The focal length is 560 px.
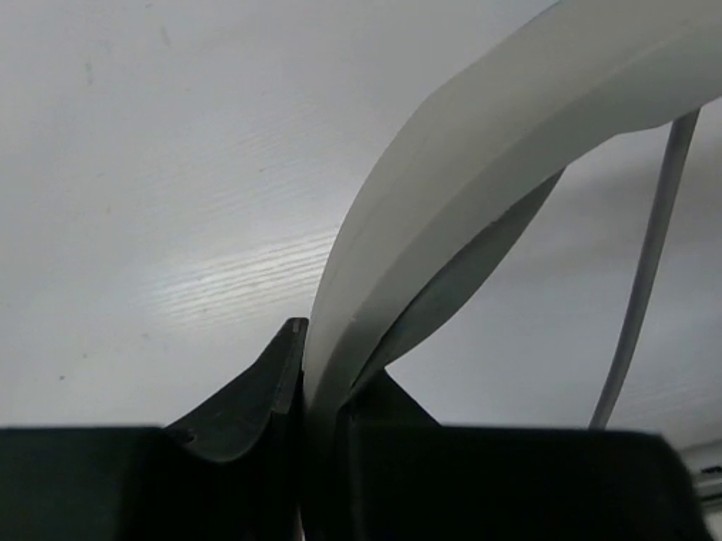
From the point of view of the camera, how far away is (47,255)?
1.359 feet

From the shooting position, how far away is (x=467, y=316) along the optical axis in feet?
1.257

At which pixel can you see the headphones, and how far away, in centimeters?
[536, 113], 6.9 centimeters

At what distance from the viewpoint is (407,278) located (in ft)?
0.253

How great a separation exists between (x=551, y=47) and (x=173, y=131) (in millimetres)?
370

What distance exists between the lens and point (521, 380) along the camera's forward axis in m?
0.381

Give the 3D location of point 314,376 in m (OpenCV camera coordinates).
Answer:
(-0.008, 0.017, 0.091)

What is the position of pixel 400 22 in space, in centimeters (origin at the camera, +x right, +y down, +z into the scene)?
(2.7, -17.1, 38.5)

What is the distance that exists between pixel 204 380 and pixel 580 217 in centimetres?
28.6

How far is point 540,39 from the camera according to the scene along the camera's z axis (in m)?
0.082

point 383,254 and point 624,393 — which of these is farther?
point 624,393

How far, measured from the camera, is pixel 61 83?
1.346 ft

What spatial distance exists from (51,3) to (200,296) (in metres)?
0.247

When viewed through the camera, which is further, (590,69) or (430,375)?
(430,375)

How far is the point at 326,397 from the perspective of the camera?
0.089m

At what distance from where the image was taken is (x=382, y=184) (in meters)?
0.094

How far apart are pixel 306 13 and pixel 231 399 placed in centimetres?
36.4

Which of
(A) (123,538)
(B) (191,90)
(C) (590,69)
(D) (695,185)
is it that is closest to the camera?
(A) (123,538)
